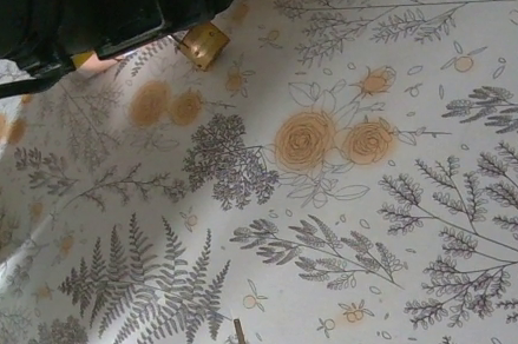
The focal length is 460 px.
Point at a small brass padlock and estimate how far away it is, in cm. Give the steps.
Position in the image: (205, 41)
Opposite edges: (190, 58), (218, 28)
Size in the image = sqrt((218 - 190)^2 + (58 - 28)^2) = 41 px
Real size ≈ 2.8 cm
Distance = focal length * real size / size in the image = 460 * 2.8 / 41 = 31.4 cm
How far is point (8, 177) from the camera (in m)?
0.431
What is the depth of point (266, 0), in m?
0.328
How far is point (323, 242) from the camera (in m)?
0.260
